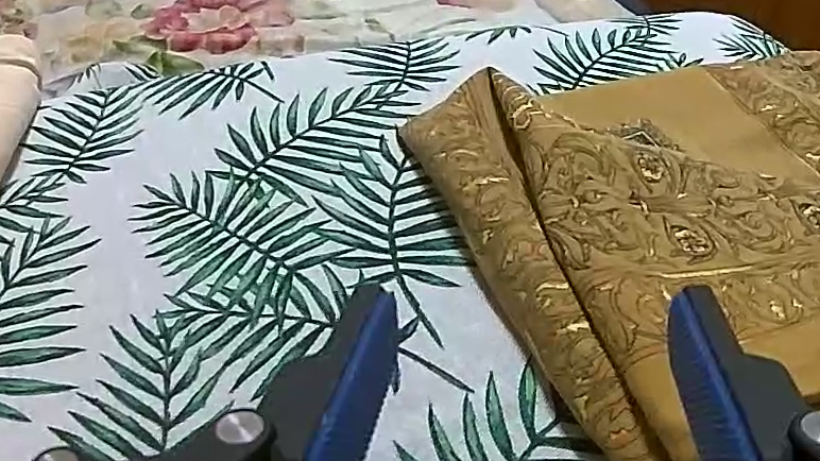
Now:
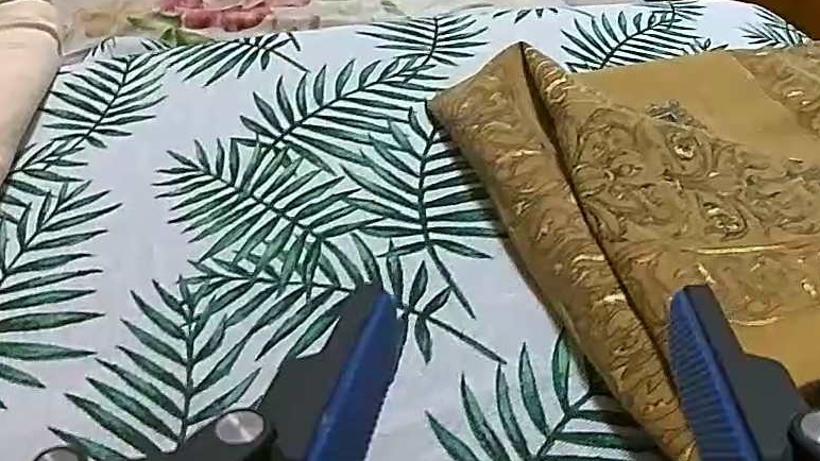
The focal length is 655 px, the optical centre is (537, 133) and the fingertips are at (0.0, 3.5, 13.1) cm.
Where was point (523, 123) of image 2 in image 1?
[490, 149]
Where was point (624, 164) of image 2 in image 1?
[588, 189]
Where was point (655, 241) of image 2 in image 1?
[619, 267]
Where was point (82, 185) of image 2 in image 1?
[62, 220]
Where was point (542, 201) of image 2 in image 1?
[507, 228]
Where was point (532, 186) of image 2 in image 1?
[498, 214]
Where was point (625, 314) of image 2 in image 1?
[587, 343]
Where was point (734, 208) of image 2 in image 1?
[702, 230]
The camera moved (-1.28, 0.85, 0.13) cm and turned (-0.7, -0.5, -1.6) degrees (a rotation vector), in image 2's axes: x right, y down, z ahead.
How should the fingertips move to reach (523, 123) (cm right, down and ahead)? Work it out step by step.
Same point in image 1: (490, 149)
Lens distortion: small
Without the rotation = (490, 149) rotated by (0.7, 0.5, 1.6) degrees = (495, 140)
Shift in x = 495 − 523 = -28 px
Pixels from centre = 495 − 537 = -42 px
Depth = (focal length × move right − pixels from centre × move ahead) / shift = (655 × (-1.28) − (-42) × 0.13) / (-28) = (-838.4 − (-5.46)) / (-28) = -832.94 / (-28) = 29.7 cm
Right of the camera = (x − centre x) × depth / focal length = (523 − 537) × 29.7 / 655 = -0.6 cm
Down from the camera = (y − centre y) × depth / focal length = (123 − 133) × 29.7 / 655 = -0.5 cm
Offset = (right, down, depth) − fingertips = (-0.6, -0.5, 29.7) − (0.0, 3.5, 13.1) = (-0.6, -4.0, 16.6) cm
Would closing now pinch that exact spot? no
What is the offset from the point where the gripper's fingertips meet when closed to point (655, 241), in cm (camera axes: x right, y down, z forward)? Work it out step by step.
Same point in image 1: (619, 267)
Lens distortion: small
Without the rotation = (619, 267) rotated by (0.7, 0.5, 1.6) degrees = (621, 261)
Shift in x = 621 − 655 = -34 px
Pixels from centre = 621 − 537 = 84 px
Depth = (focal length × move right − pixels from centre × move ahead) / shift = (655 × (-1.28) − 84 × 0.13) / (-34) = (-838.4 − 10.92) / (-34) = -849.32 / (-34) = 25.0 cm
Right of the camera = (x − centre x) × depth / focal length = (655 − 537) × 25.0 / 655 = 4.5 cm
Down from the camera = (y − centre y) × depth / focal length = (241 − 133) × 25.0 / 655 = 4.1 cm
Offset = (right, down, depth) − fingertips = (4.5, 4.1, 25.0) − (0.0, 3.5, 13.1) = (4.5, 0.6, 11.9) cm
Would closing now pinch that exact spot? no
